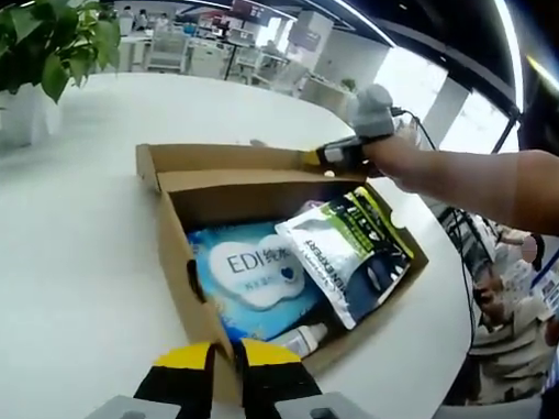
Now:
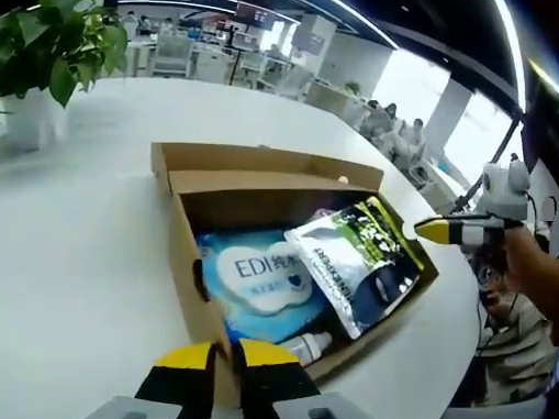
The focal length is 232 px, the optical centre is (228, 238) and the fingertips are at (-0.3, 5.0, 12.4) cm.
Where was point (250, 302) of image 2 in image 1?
[245, 298]
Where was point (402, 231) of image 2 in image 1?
[391, 220]
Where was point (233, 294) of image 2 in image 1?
[227, 290]
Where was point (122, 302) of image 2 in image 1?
[115, 300]
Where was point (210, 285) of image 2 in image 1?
[204, 283]
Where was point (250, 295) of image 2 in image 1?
[245, 290]
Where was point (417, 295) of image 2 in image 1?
[409, 283]
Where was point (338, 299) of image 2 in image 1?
[332, 290]
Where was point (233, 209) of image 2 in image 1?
[222, 204]
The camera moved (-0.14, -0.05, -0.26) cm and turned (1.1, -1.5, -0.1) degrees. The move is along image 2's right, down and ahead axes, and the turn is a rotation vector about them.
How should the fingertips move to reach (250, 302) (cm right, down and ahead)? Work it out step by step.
Match in image 1: (245, 298)
Lens distortion: small
Corrected for the turn = (245, 298) rotated by (-1.1, 1.5, 0.1) degrees = (251, 303)
Disparity in x = 251 - 250 = 1 px, too small to triangulate
Depth ~ 19.1 cm
Right of the camera ~ 1.9 cm
Down from the camera ~ 5.4 cm
Offset = (right, down, depth) - fingertips = (1.9, 5.4, 19.1) - (-0.3, 5.0, 12.4) = (2.2, 0.4, 6.7) cm
Between the fingers? no
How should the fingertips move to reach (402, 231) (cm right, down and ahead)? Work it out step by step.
Match in image 1: (391, 220)
Lens distortion: too large to triangulate
Depth ~ 23.6 cm
Right of the camera ~ 22.4 cm
Down from the camera ~ -0.9 cm
Offset = (right, down, depth) - fingertips = (22.4, -0.9, 23.6) - (-0.3, 5.0, 12.4) = (22.7, -5.9, 11.2) cm
Between the fingers? no
